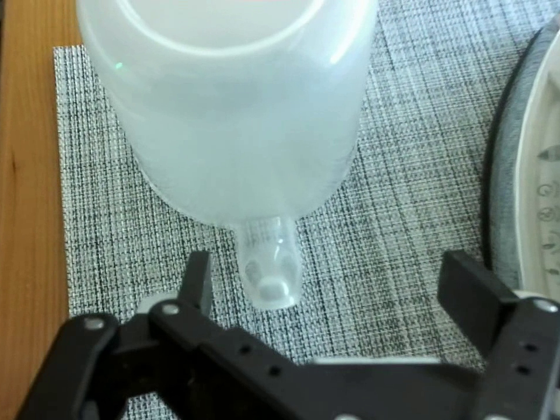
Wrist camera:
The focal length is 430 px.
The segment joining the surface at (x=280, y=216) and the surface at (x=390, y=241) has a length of 6.1 centimetres.
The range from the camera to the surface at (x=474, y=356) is 21.7 centimetres.
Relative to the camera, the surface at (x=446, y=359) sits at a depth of 21.6 centimetres.
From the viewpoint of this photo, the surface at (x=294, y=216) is 22.5 centimetres away.
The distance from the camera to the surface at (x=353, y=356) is 21.4 centimetres.
